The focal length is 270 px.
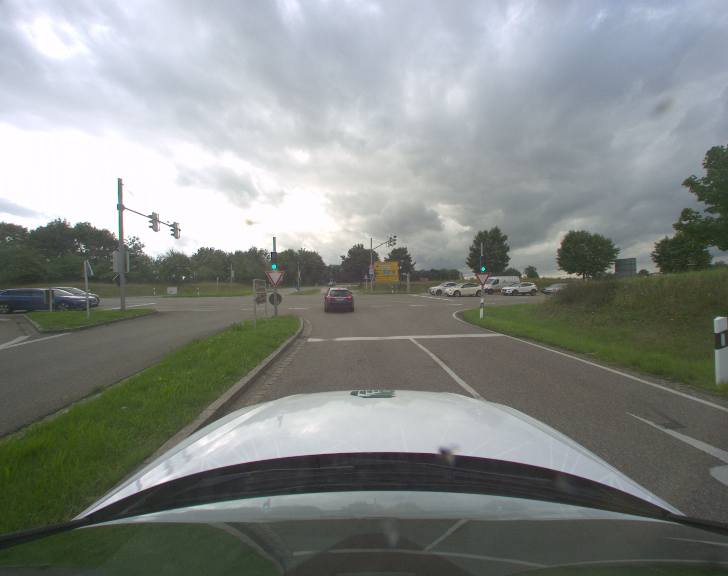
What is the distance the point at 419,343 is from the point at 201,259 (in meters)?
76.1

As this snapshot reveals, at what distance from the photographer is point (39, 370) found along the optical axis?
18.6 feet

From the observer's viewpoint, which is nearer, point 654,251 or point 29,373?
point 29,373

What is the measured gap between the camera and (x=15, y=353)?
7.25 meters

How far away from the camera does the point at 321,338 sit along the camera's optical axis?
8.56 meters

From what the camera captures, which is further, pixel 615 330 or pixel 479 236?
pixel 479 236

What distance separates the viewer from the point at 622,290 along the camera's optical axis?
1021 centimetres

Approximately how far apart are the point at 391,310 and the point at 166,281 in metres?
57.5

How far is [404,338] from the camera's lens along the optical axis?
8301mm

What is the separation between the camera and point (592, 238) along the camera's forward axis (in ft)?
163

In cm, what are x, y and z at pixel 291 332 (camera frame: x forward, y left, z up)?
(854, 243, -143)

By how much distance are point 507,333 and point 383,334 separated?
4.08 meters

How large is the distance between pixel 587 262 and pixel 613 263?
196 inches

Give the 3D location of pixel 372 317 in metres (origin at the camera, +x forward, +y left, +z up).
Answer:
(13.68, -0.14, -1.55)

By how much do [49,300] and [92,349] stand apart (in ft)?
39.8

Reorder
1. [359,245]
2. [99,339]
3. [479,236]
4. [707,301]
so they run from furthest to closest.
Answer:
[359,245] → [479,236] → [99,339] → [707,301]

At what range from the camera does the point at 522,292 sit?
108ft

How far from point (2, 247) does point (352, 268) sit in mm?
54913

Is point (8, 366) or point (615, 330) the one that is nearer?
point (8, 366)

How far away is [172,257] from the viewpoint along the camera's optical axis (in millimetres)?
48147

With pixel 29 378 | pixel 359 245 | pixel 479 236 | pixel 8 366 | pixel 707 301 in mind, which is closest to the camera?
pixel 29 378

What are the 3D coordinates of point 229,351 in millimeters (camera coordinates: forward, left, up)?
(5704, 2924, -1333)

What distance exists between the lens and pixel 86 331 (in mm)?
10696
